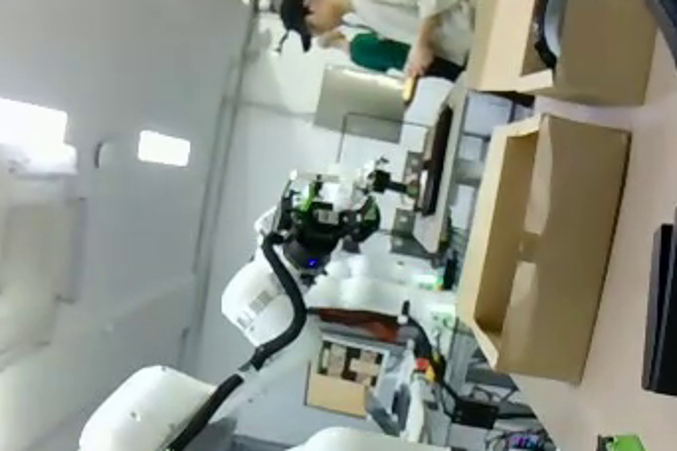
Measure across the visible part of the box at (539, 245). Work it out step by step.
Real size ≈ 23.2 cm
Endpoints: (513, 371), (566, 121)
Apparent size = √((566 − 513)² + (371 − 121)²) = 256 px
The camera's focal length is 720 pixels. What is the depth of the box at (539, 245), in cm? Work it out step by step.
Depth = focal length × real size ÷ apparent size = 720 × 23.2 ÷ 256 = 65.2 cm
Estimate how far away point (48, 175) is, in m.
3.065
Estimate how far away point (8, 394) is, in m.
3.114
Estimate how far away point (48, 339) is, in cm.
343.2
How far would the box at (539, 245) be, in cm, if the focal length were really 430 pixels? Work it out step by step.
Depth = focal length × real size ÷ apparent size = 430 × 23.2 ÷ 256 = 39.0 cm
